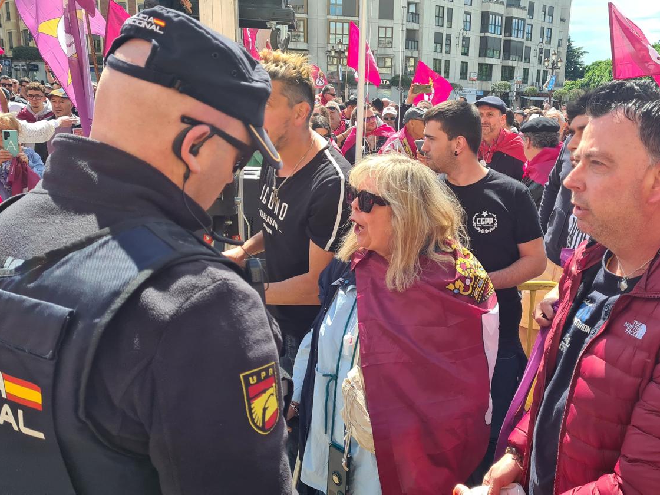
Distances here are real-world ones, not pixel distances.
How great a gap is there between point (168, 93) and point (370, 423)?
4.99 feet

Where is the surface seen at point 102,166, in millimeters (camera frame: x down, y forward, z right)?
(-165, 1036, -463)

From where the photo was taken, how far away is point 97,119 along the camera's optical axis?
42.2 inches

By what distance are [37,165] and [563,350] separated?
221 inches

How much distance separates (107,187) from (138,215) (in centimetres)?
9

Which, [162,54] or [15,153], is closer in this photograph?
[162,54]

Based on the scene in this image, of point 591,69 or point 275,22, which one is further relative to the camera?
point 591,69

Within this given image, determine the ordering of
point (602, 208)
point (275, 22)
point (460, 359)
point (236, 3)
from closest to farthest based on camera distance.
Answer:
point (602, 208) → point (460, 359) → point (236, 3) → point (275, 22)

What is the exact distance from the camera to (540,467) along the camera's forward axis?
5.38ft

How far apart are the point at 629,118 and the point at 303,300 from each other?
5.42 feet

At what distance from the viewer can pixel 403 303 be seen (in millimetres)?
2128

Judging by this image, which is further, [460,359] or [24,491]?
[460,359]

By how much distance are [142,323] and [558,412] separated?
1300 mm

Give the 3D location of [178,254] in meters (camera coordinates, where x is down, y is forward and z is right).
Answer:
(0.01, 0.95, -0.28)

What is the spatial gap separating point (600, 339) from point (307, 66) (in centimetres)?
197

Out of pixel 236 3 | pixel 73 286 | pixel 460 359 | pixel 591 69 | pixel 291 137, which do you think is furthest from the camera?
pixel 591 69

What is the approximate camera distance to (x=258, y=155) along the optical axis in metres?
4.49

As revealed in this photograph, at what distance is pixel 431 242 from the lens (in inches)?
89.0

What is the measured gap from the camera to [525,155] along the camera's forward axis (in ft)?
17.8

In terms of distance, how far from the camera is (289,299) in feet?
8.42

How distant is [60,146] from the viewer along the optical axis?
42.8 inches

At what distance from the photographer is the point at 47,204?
1.06 metres

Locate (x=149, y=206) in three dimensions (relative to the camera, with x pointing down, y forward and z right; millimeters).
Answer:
(-84, 1044, -370)
